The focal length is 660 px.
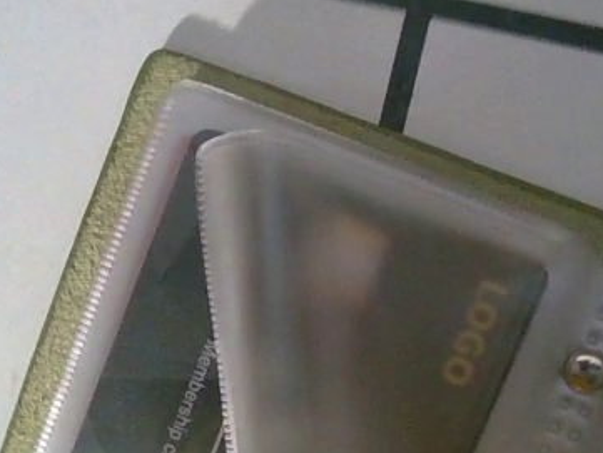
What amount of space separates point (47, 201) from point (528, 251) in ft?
0.246

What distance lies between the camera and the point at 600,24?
0.101m

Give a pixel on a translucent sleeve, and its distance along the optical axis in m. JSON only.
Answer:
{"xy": [314, 361], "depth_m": 0.091}

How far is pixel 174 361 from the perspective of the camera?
0.097 meters

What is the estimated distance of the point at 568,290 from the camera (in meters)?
0.092

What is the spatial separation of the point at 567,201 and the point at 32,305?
0.086 metres

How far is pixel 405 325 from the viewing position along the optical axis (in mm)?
91

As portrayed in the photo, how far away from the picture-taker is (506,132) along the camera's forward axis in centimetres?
10.1

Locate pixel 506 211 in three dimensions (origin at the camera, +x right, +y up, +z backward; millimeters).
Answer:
(29, 2, -95)

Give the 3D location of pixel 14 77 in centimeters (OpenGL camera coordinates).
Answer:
(-4.6, 2.4, -11.0)

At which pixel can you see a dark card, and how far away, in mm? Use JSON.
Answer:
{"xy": [473, 336], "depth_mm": 90}

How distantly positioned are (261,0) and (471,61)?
34 millimetres

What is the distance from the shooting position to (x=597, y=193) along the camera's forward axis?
9.9 centimetres

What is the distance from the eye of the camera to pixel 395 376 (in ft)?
0.295

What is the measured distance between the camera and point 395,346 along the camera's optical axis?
90mm

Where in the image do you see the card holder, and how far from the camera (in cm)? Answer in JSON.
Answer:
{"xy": [72, 311], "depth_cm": 10.5}
